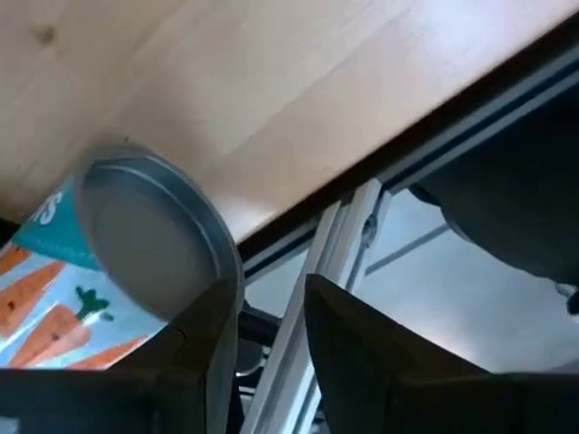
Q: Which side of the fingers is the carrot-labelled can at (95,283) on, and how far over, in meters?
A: 0.048m left
